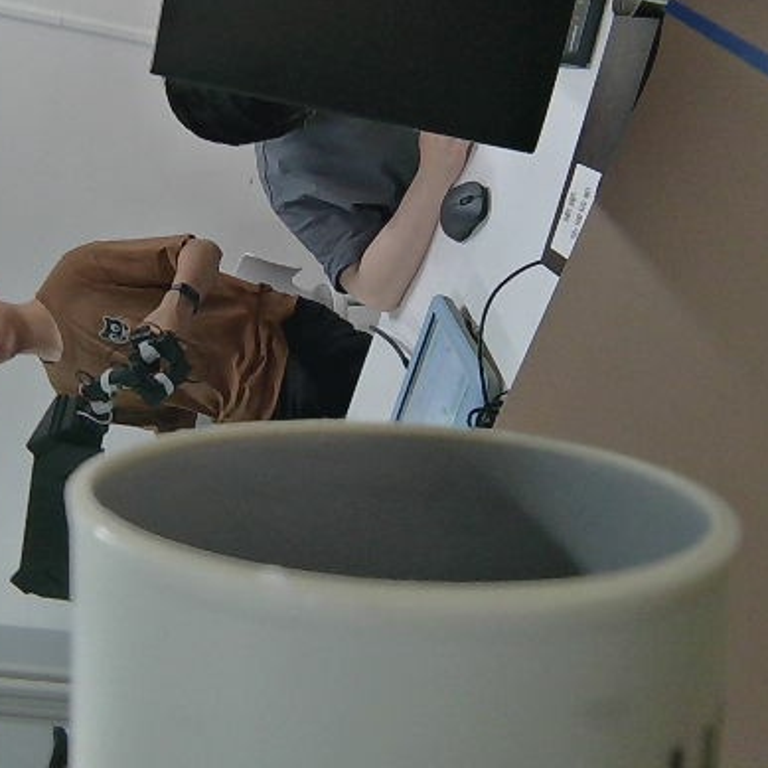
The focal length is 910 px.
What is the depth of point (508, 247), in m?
1.096
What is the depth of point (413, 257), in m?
1.372
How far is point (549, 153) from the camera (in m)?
1.027
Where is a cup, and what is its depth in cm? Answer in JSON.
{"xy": [318, 595], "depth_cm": 8.1}
